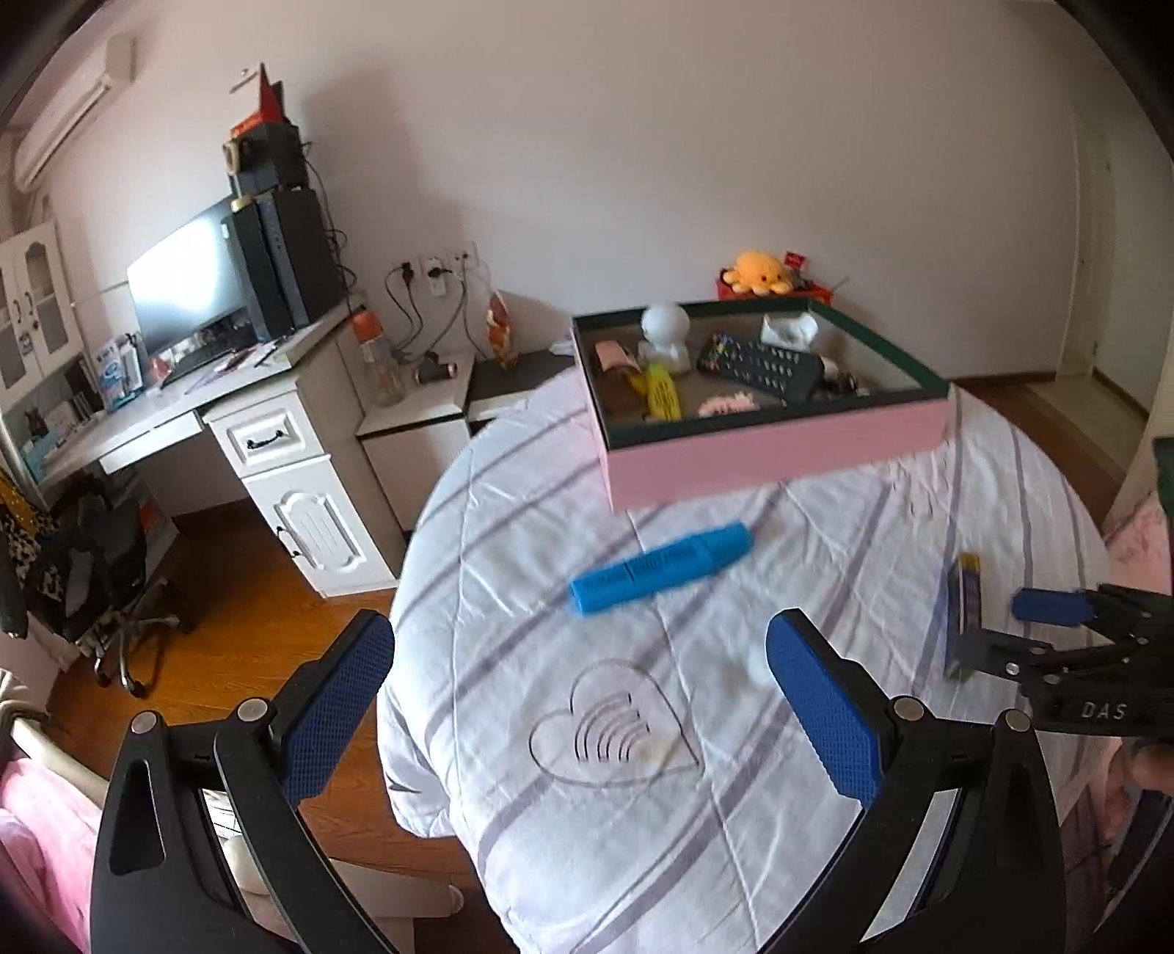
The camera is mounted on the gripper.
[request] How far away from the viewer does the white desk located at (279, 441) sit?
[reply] The camera is 86.7 cm from the white desk located at (279, 441).
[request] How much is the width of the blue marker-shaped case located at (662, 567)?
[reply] Best guess: 2.4 cm.
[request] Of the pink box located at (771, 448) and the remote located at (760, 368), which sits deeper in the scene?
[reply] My answer is the remote.
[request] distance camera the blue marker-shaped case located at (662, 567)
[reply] I'd say 22.9 cm.
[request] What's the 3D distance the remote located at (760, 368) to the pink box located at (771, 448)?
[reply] The distance is about 10.9 cm.
